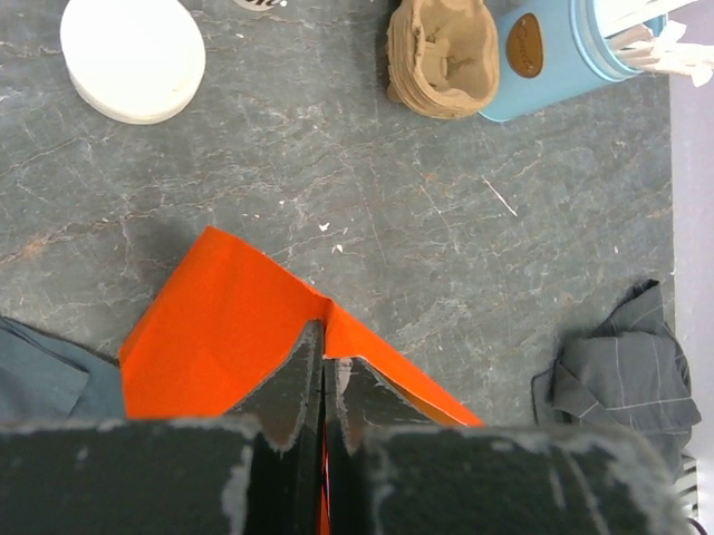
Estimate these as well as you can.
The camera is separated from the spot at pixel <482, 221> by 54.9 centimeters.
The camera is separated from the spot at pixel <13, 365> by 30.7 centimeters.
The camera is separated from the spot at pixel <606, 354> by 58.8 centimeters.
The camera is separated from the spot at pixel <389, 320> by 48.2 centimeters.
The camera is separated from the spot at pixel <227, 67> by 39.9 centimeters.
